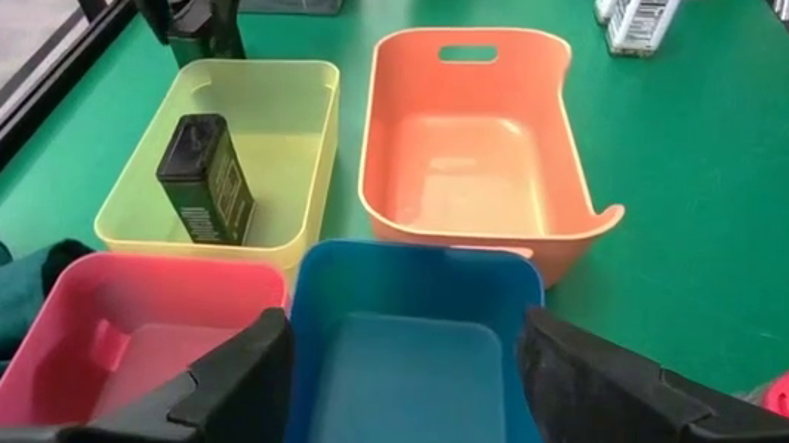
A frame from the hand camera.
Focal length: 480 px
- the yellow-green plastic bin at (274,97) alignment move from the gripper's centerline: 8 cm to the left; 4 cm up
- the blue bin at (412,436) depth value: 26 cm
- tool-frame planar TCP move to the blue bin at (412,436): 2 cm to the right; 13 cm down
- fingertip distance (the orange bin at (471,180)): 29 cm
- tool tip to the yellow-green plastic bin at (274,97) along axis: 33 cm
